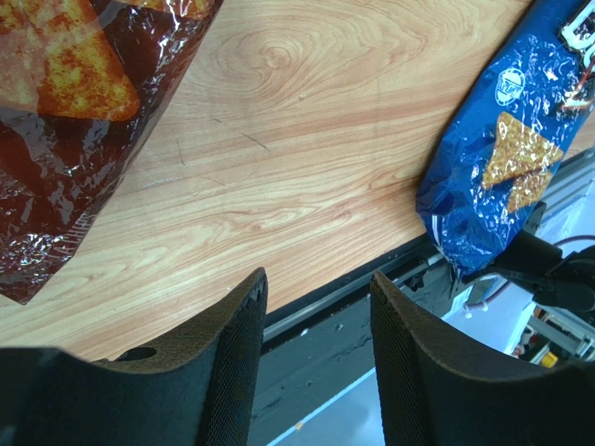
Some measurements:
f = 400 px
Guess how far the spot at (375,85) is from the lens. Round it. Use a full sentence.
From the lens, the spot at (375,85) is about 0.24 m away.
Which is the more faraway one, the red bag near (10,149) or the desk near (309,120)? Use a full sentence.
From the camera's viewpoint, the farther of the red bag near (10,149) and the desk near (309,120) is the desk.
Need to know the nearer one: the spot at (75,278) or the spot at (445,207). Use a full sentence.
Of the spot at (75,278) and the spot at (445,207), the camera is closer to the spot at (75,278).
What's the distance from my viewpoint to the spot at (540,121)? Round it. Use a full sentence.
In this image, the depth of the spot at (540,121) is roughly 0.32 m.
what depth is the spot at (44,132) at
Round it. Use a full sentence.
The depth of the spot at (44,132) is 0.11 m.
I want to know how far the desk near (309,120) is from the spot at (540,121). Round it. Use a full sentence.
A string stretched from the desk near (309,120) to the spot at (540,121) would measure 0.22 m.
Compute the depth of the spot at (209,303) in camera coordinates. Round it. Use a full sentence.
The picture puts the spot at (209,303) at a depth of 0.24 m.
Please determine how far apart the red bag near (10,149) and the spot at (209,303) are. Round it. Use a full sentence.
In the real scene, the red bag near (10,149) and the spot at (209,303) are separated by 0.15 m, point to point.
